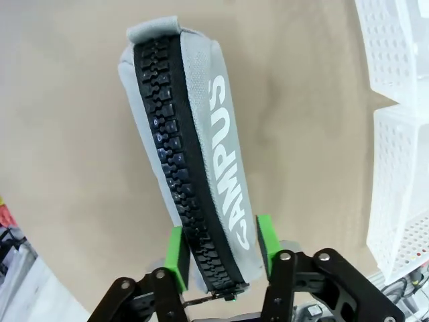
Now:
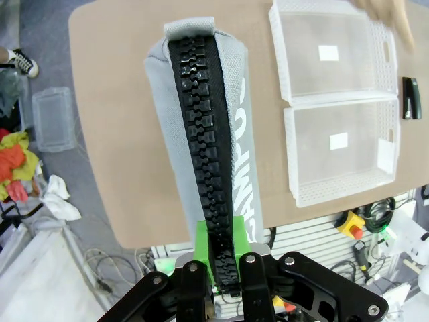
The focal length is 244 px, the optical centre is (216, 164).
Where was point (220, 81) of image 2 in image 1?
moved
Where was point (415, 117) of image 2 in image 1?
out of view
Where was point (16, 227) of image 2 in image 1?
[17, 248]
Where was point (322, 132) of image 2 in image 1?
[423, 145]
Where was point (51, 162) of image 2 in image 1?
hidden
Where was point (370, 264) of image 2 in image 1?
[422, 275]
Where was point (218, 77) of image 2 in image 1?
moved
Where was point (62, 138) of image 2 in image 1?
hidden
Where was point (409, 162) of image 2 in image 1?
out of view
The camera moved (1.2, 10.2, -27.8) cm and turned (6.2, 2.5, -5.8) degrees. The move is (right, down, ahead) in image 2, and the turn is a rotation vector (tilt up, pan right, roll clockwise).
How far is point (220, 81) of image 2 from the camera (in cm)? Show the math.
Match in image 1: it moved, so can't triangulate
Estimated depth: about 11.6 cm
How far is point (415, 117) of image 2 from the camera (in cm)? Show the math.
Match in image 1: out of view, so can't triangulate
Estimated depth: about 48.3 cm
